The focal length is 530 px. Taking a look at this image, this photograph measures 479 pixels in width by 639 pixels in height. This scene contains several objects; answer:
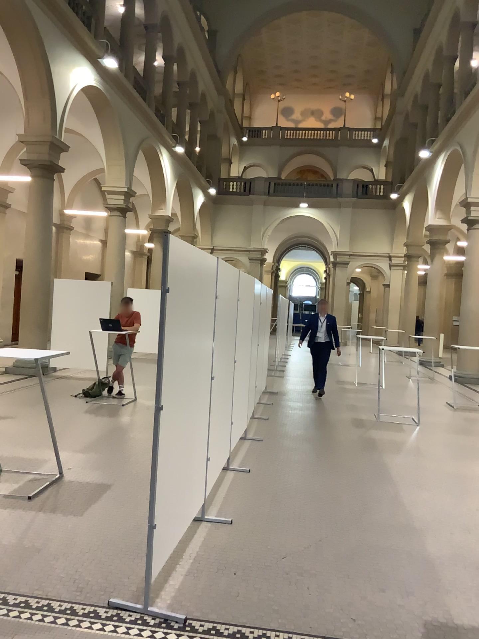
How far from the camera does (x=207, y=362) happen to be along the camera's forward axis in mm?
3807

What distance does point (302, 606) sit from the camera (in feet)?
9.26

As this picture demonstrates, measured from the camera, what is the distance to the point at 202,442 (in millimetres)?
3803

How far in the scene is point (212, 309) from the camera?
3.88 m

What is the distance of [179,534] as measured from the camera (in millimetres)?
3166

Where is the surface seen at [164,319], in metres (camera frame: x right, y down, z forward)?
(-0.40, 0.04, 2.86)

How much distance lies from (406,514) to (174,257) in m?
2.82

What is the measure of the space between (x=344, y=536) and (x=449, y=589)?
2.57 feet

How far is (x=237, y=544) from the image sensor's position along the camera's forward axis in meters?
3.48

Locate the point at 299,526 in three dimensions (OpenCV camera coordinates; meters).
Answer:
(0.44, 1.54, 3.81)

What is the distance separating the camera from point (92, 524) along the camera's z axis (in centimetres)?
368

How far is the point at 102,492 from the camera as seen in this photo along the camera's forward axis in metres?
4.29

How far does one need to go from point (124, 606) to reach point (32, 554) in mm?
850

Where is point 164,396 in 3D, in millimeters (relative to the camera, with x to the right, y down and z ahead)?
(-412, 470, 2949)

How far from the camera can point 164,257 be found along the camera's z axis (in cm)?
281
